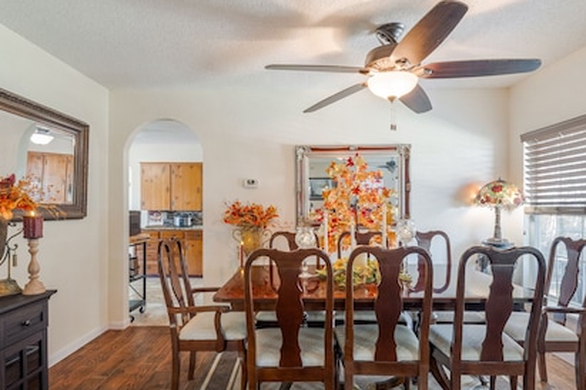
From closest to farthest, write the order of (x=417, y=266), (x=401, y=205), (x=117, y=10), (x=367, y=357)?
(x=367, y=357)
(x=117, y=10)
(x=417, y=266)
(x=401, y=205)

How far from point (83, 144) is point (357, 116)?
2642 mm

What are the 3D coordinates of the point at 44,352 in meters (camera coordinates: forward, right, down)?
(2.30, -1.48, 0.94)

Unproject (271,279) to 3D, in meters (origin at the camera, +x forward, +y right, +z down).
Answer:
(2.40, -0.13, 0.53)

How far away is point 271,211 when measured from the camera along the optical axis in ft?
13.1

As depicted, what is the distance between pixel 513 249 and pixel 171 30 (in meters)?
2.49

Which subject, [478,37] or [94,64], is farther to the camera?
[94,64]

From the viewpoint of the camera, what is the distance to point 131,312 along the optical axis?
4.52 metres

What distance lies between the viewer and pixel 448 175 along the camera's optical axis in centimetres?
406

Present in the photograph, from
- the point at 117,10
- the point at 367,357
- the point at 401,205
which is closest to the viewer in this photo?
the point at 367,357

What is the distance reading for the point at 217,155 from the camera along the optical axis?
413cm

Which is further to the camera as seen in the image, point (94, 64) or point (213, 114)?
point (213, 114)

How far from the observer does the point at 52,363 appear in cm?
306

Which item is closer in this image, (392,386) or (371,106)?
(392,386)

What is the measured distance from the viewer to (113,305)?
157 inches

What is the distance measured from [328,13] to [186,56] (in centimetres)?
131

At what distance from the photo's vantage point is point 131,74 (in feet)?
11.9

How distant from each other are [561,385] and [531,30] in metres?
2.47

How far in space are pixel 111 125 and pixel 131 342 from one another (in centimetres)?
218

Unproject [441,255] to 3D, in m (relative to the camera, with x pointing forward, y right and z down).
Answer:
(4.04, 1.55, 0.64)

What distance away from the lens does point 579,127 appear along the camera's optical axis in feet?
9.95

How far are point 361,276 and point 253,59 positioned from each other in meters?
1.96

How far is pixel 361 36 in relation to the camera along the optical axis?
109 inches
